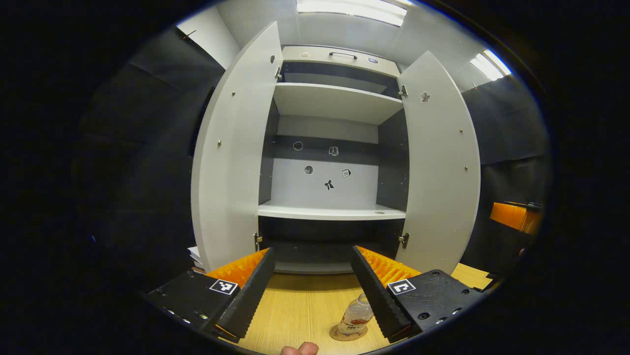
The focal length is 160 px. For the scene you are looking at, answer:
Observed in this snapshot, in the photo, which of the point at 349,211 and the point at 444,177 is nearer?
the point at 444,177

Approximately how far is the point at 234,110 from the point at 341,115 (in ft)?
1.684

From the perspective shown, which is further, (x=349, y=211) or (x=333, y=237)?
(x=333, y=237)

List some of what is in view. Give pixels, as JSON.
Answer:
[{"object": "round cork coaster", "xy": [344, 334]}, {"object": "clear bottle", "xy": [355, 315]}]

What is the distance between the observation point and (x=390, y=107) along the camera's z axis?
1.568 feet

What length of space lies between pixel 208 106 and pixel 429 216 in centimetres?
51.0

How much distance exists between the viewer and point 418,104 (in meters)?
0.354

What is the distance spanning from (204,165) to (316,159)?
0.526m

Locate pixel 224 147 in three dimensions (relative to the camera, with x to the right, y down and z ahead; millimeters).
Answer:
(-128, -52, 195)

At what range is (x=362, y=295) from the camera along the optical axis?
0.384 m

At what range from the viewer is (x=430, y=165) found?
33.1 centimetres

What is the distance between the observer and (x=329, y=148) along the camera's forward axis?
2.146 feet

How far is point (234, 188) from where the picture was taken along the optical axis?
0.785 ft

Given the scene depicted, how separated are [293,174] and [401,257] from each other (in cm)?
54.2

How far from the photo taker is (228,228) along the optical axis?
0.697 feet

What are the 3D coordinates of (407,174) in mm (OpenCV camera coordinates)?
(301, -21, 445)

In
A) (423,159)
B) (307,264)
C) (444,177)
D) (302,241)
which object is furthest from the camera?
(302,241)

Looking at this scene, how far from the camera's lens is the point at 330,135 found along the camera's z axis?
2.152 feet
